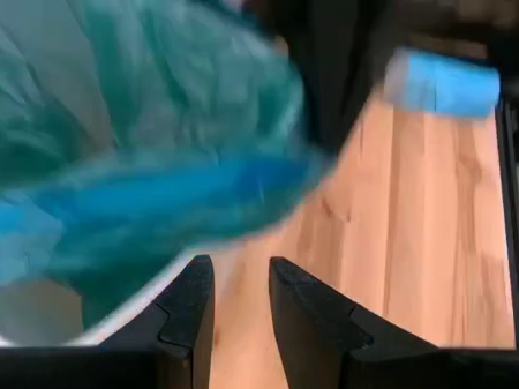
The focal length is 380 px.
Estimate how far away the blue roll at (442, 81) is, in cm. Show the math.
Actual size ≈ 8.6 cm
Edge pixels: (437, 115), (447, 57)
Size in the image = √((447 − 437)² + (115 − 57)²) = 59 px
Depth = focal length × actual size / size in the image = 380 × 8.6 / 59 = 55.4 cm
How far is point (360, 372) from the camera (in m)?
0.056
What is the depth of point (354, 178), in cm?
48.3
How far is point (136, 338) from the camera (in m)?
0.061
